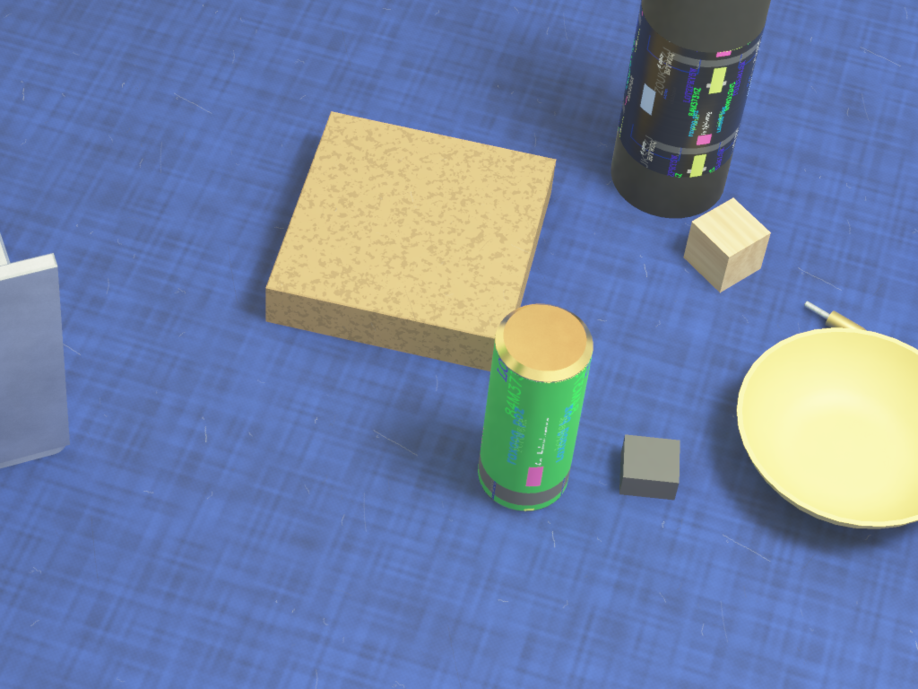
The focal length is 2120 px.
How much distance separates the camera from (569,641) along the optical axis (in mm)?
1180

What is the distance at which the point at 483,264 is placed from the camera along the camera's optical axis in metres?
1.298

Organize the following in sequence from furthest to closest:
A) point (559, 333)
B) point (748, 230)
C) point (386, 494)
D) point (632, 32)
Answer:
1. point (632, 32)
2. point (748, 230)
3. point (386, 494)
4. point (559, 333)

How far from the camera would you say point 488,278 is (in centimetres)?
129.1

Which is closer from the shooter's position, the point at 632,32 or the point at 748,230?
the point at 748,230

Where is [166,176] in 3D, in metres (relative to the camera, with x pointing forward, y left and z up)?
(1.369, 0.189, 0.108)

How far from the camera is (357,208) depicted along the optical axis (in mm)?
1318

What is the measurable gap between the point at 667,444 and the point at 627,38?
0.356 metres

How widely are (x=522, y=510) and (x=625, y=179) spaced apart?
26.0cm

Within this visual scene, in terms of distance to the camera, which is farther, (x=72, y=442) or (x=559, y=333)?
(x=72, y=442)

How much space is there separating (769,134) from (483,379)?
0.290 m

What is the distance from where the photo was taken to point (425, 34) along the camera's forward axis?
1.464 metres

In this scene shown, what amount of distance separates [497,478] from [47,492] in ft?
0.848

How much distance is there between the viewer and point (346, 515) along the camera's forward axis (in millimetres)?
1221

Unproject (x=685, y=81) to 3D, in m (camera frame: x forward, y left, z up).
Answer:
(1.278, -0.136, 0.158)

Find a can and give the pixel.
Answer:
(533, 405)

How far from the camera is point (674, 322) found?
132.4cm

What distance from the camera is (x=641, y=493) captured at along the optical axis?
1.240m
